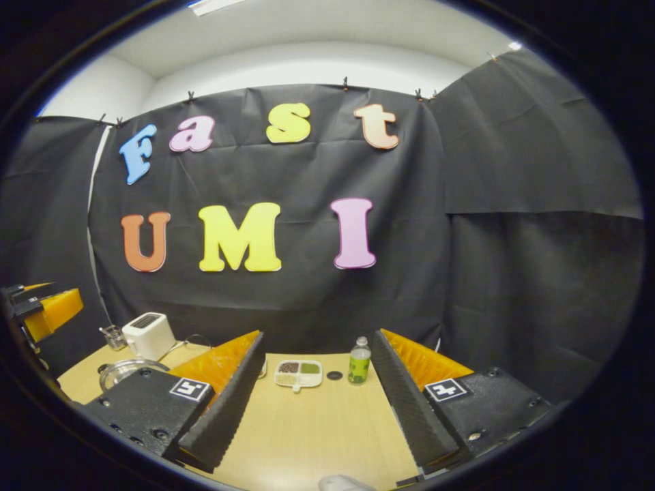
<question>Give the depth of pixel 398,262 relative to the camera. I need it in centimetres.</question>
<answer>Around 90.0 cm.</answer>
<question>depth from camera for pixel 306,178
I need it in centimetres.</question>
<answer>Around 91.2 cm.</answer>
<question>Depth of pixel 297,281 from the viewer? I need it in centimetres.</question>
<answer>Around 88.2 cm.</answer>
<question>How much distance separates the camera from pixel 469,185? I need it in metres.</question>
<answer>Around 0.733 m.</answer>
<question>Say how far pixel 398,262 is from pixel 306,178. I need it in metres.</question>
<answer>Around 0.566 m.</answer>
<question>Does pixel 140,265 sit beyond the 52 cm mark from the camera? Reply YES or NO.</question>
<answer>YES.</answer>
